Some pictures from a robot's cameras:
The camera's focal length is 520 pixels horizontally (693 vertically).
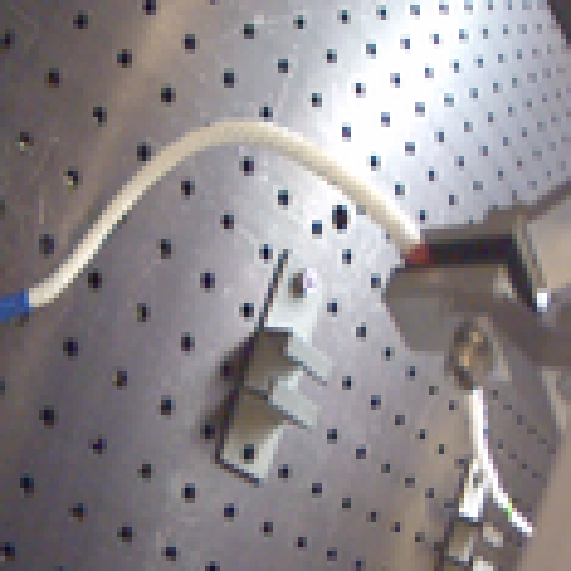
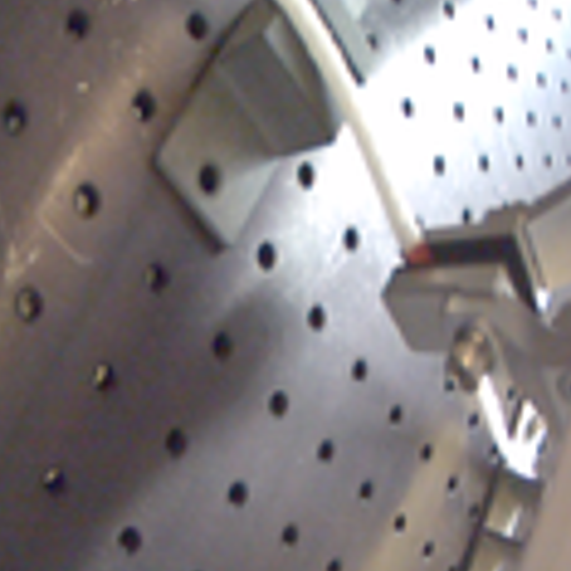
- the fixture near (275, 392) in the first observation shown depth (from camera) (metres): 0.23
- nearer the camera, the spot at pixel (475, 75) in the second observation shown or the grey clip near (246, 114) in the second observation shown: grey clip near (246, 114) in the second observation shown
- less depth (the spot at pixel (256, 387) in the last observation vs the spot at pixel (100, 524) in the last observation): spot at pixel (100, 524) in the last observation
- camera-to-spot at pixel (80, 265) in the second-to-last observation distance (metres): 0.20
